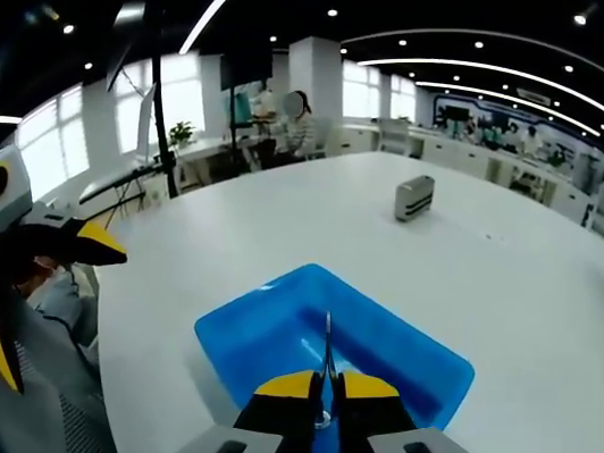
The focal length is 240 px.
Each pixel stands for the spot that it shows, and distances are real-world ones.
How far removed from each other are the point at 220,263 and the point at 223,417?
0.214 metres

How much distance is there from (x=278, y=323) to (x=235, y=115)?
6.054ft

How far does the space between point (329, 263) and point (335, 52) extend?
4.354 meters

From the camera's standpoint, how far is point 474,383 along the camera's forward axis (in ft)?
0.429

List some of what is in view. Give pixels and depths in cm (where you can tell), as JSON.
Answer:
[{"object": "container", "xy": [266, 334], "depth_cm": 19.6}, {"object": "thin metal tweezers", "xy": [327, 345]}]

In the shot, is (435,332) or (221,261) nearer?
(435,332)

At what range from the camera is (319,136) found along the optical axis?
7.796 ft

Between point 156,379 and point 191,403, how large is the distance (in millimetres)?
48

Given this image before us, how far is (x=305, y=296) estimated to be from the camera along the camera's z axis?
8.49 inches

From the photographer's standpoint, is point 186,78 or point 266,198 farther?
point 186,78

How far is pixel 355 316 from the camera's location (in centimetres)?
18.0

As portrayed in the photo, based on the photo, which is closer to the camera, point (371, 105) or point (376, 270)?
point (376, 270)

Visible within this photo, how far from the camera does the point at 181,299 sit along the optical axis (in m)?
0.257

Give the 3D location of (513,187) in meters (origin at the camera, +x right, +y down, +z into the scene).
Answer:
(3.437, -0.790, 2.783)

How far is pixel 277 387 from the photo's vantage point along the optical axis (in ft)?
0.248

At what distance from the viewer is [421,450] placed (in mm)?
35

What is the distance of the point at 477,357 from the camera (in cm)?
15.3

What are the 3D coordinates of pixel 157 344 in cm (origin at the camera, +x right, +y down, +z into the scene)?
(-15.5, 11.5, 19.4)
